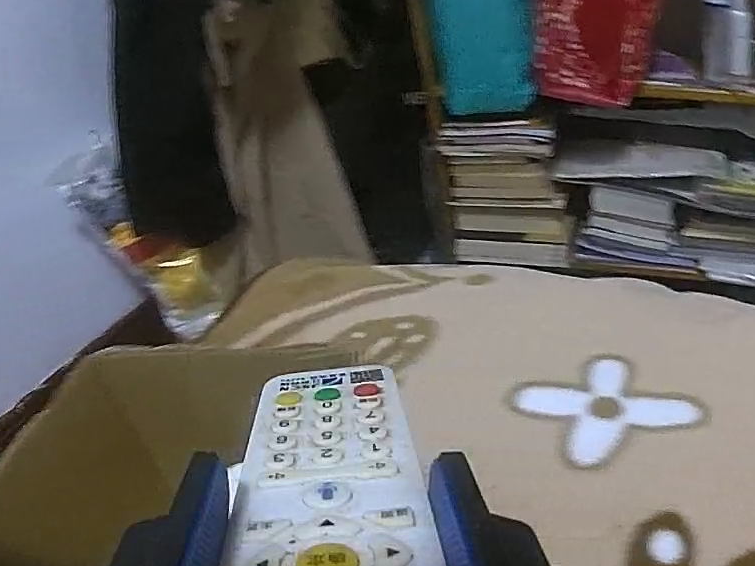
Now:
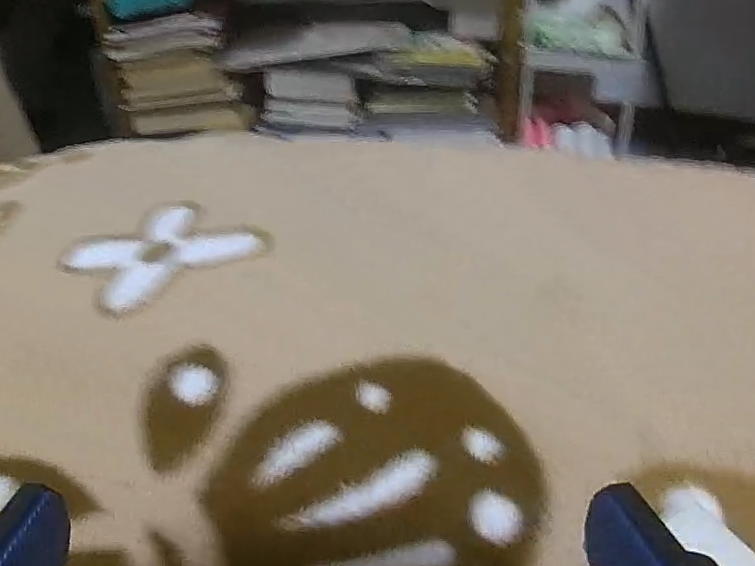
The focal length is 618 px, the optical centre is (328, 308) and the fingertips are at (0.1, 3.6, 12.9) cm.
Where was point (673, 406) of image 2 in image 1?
out of view
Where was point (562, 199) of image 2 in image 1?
out of view
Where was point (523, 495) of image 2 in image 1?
out of view
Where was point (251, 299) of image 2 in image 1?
[700, 470]
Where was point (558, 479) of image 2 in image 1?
out of view
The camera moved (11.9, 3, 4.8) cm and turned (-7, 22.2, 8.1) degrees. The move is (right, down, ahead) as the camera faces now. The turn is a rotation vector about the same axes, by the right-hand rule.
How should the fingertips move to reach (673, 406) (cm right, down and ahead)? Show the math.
In image 1: out of view, so can't triangulate
Depth ≈ 22.1 cm
Right of the camera ≈ 14.1 cm
Down from the camera ≈ 4.0 cm
From the fingertips = (right, down, depth) − fingertips = (14.1, 4.0, 22.1) − (0.1, 3.6, 12.9) = (14.0, 0.4, 9.2) cm
Between the fingers? no
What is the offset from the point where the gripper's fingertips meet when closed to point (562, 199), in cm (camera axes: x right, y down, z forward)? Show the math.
In image 1: out of view, so can't triangulate
Depth ≈ 33.6 cm
Right of the camera ≈ 13.6 cm
Down from the camera ≈ -6.3 cm
From the fingertips = (right, down, depth) − fingertips = (13.6, -6.3, 33.6) − (0.1, 3.6, 12.9) = (13.5, -9.9, 20.7) cm
Between the fingers? no
